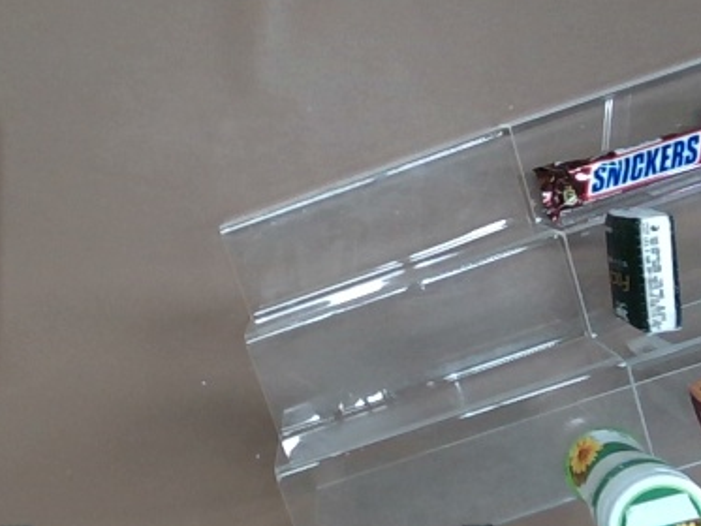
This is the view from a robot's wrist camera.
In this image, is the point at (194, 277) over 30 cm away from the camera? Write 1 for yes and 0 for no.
1

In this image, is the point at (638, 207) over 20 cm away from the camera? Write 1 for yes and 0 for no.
1

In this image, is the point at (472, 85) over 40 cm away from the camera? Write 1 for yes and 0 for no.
1

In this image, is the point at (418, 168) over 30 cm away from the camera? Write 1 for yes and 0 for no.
1

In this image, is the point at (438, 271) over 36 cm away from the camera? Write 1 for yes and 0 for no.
1

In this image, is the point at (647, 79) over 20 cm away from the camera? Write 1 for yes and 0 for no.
1

